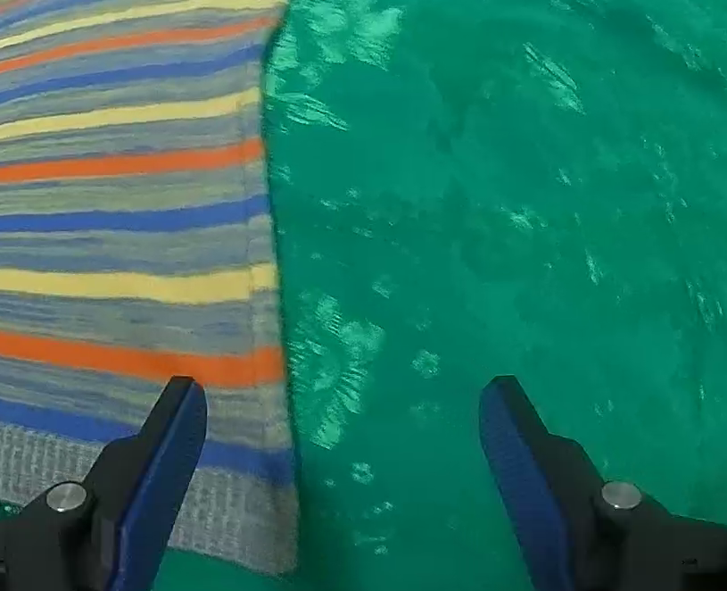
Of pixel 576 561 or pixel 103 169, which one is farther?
pixel 103 169

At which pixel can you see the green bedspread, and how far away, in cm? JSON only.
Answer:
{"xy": [582, 187], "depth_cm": 18.9}

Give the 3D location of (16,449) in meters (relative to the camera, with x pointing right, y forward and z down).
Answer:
(-0.119, 0.157, 0.056)

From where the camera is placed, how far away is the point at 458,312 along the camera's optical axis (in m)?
0.175

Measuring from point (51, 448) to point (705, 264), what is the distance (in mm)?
239

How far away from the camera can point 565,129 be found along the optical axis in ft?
0.652

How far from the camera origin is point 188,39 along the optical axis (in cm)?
23.2

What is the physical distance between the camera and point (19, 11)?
267mm

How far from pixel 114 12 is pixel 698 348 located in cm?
31.9

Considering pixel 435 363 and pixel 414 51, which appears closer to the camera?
pixel 435 363

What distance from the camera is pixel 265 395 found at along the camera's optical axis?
6.39 inches

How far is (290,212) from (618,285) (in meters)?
0.118

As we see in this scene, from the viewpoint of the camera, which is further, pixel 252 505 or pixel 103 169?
pixel 103 169

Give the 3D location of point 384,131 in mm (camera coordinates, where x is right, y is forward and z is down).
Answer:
(8, 204, -62)

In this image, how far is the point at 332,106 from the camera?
211mm

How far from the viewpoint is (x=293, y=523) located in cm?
15.4

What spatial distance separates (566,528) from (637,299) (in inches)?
4.83

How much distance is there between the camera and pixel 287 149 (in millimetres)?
202
